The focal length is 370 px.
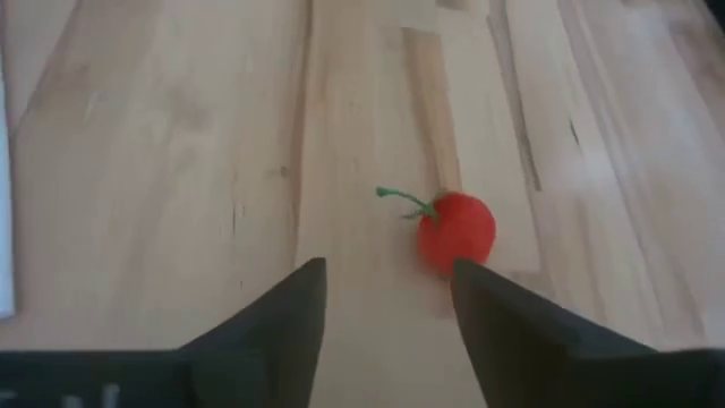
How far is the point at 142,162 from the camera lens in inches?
7.34

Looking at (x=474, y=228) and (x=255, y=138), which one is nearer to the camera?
(x=474, y=228)

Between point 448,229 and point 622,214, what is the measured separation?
13.5 centimetres

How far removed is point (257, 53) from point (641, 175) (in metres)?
0.266

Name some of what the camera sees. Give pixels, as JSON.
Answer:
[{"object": "green stem", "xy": [424, 206]}]

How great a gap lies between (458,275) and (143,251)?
144 millimetres

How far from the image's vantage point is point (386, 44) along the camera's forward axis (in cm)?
25.5

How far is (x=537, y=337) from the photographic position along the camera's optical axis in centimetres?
6.5

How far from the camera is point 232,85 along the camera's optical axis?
21.7cm

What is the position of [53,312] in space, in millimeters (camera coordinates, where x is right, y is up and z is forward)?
(-127, -44, 152)

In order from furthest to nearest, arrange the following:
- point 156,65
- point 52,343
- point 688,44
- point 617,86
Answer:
point 688,44 > point 617,86 > point 156,65 > point 52,343

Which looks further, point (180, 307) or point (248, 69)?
point (248, 69)

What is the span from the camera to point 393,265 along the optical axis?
18.7 centimetres

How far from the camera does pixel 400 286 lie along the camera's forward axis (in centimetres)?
18.3

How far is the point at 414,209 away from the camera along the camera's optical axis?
0.203 meters

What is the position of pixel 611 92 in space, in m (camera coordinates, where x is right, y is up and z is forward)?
(0.191, 0.086, 0.277)

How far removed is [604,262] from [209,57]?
0.264 meters

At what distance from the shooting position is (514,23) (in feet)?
0.957
